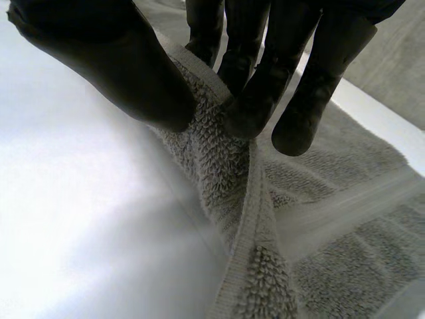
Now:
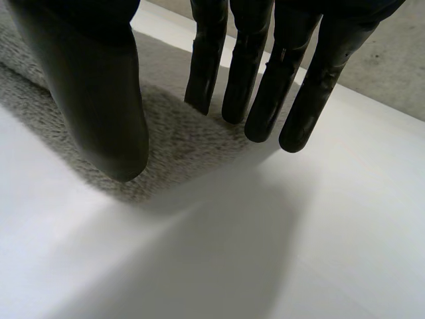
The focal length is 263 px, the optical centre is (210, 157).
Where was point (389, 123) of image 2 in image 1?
out of view
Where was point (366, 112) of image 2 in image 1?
out of view
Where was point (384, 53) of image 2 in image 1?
out of view
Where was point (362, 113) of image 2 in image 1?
out of view
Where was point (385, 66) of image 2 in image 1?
out of view
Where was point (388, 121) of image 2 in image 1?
out of view
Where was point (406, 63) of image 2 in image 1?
out of view
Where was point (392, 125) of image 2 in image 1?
out of view
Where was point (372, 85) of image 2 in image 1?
out of view
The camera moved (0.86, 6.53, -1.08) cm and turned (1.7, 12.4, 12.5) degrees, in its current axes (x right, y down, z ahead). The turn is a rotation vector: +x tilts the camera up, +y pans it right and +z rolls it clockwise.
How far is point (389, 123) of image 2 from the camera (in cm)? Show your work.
In image 1: out of view, so can't triangulate
Depth ≈ 45.8 cm
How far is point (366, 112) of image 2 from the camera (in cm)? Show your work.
In image 1: out of view, so can't triangulate
Depth ≈ 47.7 cm
